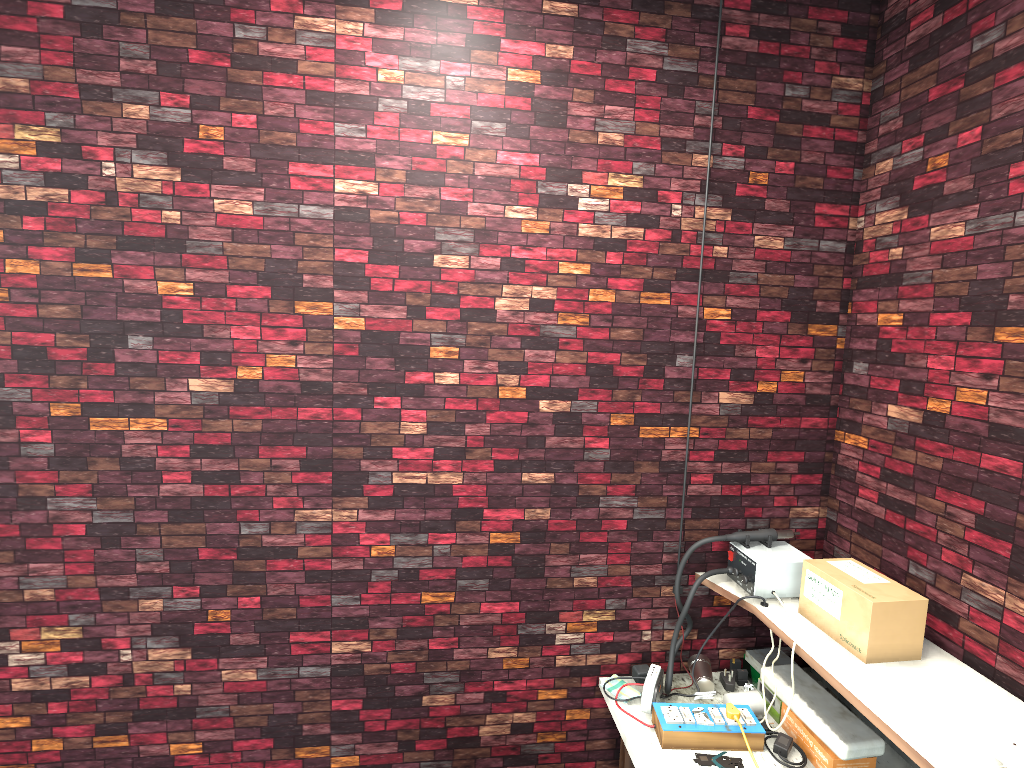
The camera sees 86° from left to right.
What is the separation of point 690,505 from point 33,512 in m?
1.580

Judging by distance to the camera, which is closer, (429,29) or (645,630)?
(429,29)

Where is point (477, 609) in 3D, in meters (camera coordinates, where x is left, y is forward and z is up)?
(0.089, 1.420, -0.582)

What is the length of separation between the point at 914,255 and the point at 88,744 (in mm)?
2268

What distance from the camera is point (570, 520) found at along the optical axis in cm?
142.7

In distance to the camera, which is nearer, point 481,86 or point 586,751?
point 481,86

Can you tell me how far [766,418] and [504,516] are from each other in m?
0.743

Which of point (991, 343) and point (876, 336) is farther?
point (876, 336)

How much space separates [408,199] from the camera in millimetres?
1286

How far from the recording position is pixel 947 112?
1192mm

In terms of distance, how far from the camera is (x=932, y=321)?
1.215m

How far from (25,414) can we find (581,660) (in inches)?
57.46

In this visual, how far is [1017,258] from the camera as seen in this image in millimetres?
1040

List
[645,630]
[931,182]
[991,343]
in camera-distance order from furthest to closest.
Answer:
[645,630], [931,182], [991,343]

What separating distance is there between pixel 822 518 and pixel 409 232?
1.341 m

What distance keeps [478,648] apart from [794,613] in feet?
2.551

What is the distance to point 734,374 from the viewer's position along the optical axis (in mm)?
1443

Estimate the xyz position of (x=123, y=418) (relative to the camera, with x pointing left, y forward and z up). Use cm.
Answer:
(88.6, 125.6, -7.9)

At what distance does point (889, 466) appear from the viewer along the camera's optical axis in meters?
1.320

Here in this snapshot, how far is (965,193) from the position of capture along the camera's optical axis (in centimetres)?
114.7

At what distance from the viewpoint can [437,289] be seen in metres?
1.318

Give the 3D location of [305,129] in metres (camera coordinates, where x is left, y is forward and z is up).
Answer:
(0.465, 1.240, 0.573)

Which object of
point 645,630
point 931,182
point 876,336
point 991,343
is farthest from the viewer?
point 645,630
